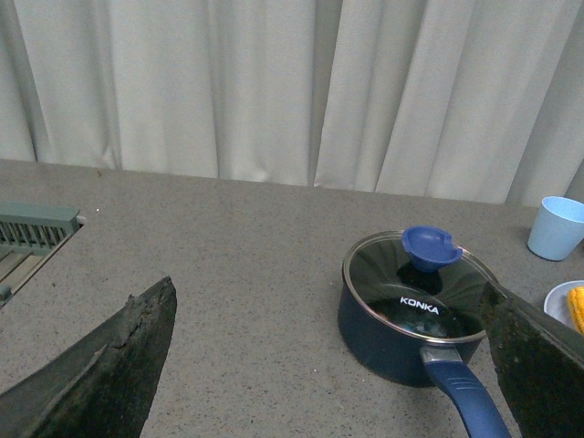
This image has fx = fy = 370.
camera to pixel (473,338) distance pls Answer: 33.4 cm
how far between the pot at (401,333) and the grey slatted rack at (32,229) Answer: 60.6 cm
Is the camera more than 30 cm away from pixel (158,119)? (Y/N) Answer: Y
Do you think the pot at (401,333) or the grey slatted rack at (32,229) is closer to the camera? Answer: the pot
